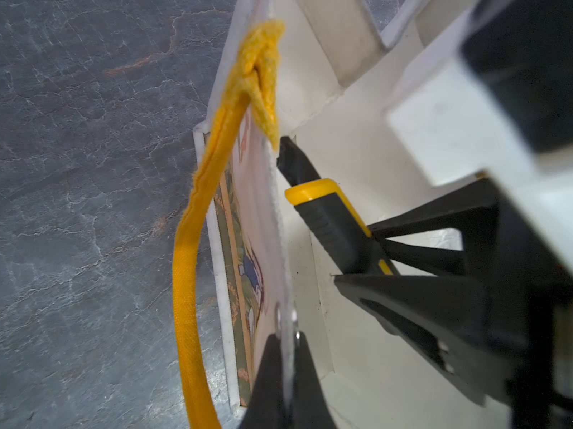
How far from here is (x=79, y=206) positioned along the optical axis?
0.24 metres

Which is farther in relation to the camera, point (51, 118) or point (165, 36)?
point (165, 36)

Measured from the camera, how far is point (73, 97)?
9.74 inches

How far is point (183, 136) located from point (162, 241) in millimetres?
120

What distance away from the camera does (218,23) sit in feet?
1.03

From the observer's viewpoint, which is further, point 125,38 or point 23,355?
point 125,38

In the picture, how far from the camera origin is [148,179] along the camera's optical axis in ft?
0.88

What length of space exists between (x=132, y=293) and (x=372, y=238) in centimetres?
25.0

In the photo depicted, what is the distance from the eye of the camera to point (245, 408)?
0.208 feet

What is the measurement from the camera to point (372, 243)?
0.14 meters

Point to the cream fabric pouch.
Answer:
(249, 259)

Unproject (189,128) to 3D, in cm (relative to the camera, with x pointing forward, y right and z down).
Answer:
(28.7, -11.8, -9.8)

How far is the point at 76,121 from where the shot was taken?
247mm

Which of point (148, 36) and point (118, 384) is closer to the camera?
point (118, 384)

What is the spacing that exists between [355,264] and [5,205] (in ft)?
1.05

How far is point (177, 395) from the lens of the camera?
0.26 metres

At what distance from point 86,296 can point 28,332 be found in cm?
5.1

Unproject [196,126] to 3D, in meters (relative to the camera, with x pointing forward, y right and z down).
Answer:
(0.289, -0.109, -0.101)
